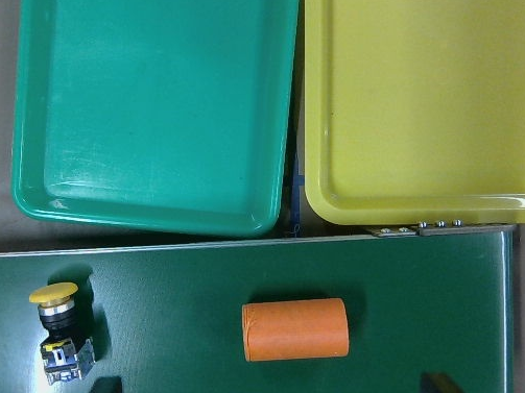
<question>The yellow-capped button is the destination. Which way should the teal tray @ 157,62 be pushed: left or right?</question>
<answer>left</answer>
<question>What lateral direction should the gripper take to approach the yellow tray @ 432,62?</question>
<answer>right</answer>
<question>Measured from the yellow tray @ 432,62, is the yellow-capped button up or down in the camera frame?</question>
<answer>down</answer>
<question>Please state whether the teal tray @ 157,62 is down or up from the yellow-capped button in the image frame.</question>
<answer>up</answer>
<question>Does a forward move of 20 in take the gripper's fingertips past the yellow-capped button?</question>
<answer>Yes.</answer>
